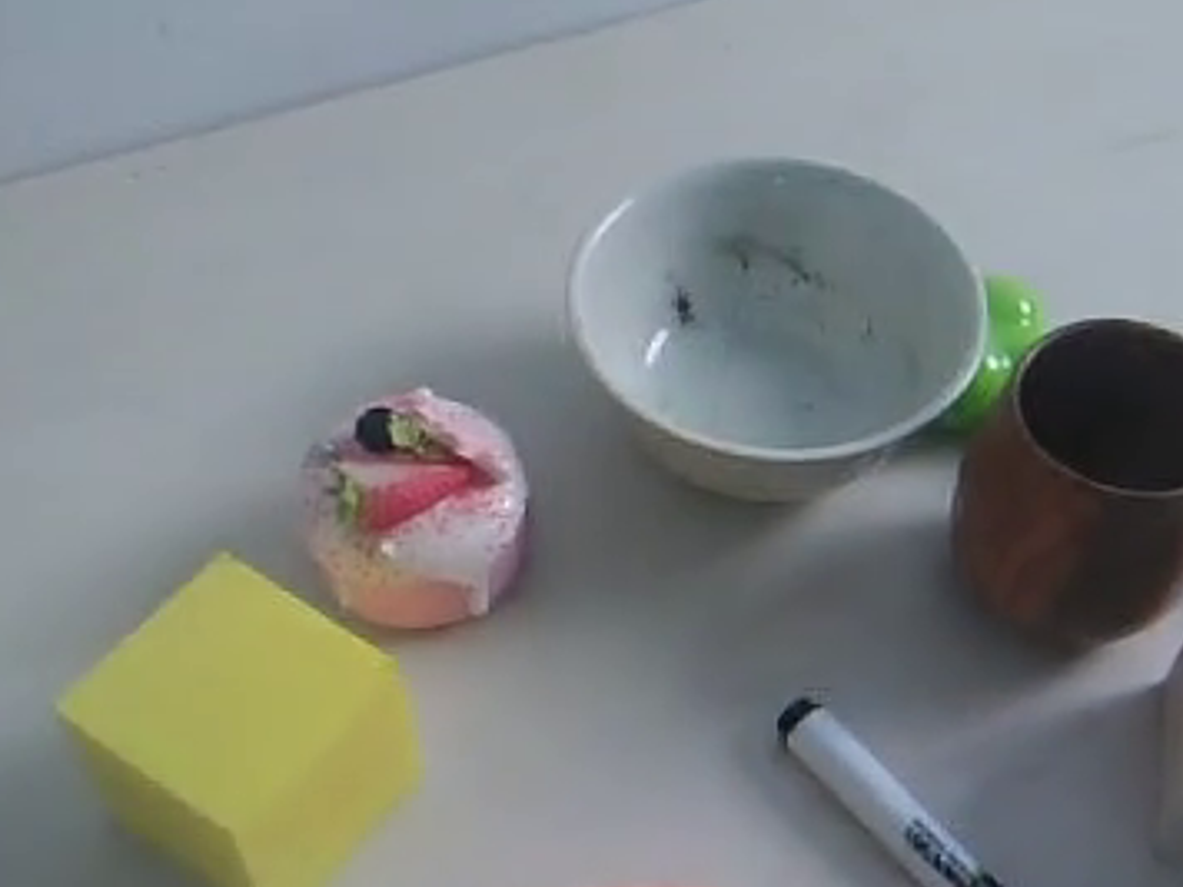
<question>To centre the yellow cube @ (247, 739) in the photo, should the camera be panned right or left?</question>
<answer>Left.</answer>
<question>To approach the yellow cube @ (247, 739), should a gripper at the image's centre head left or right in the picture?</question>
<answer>Left.</answer>
